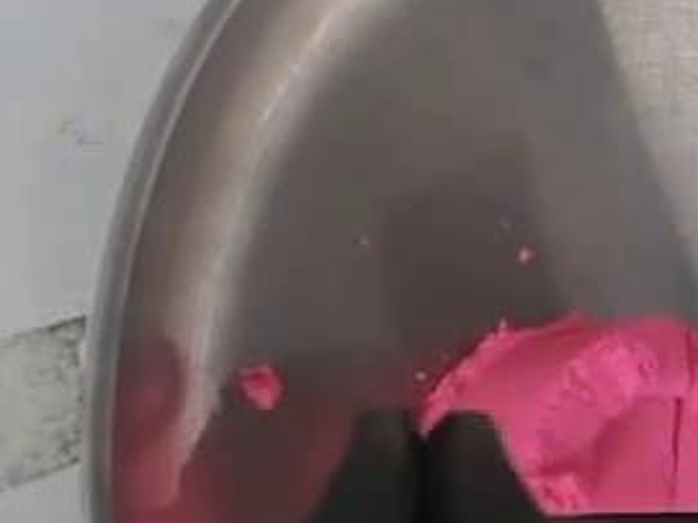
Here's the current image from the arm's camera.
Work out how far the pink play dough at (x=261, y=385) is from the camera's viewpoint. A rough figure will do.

Estimated at 196mm.

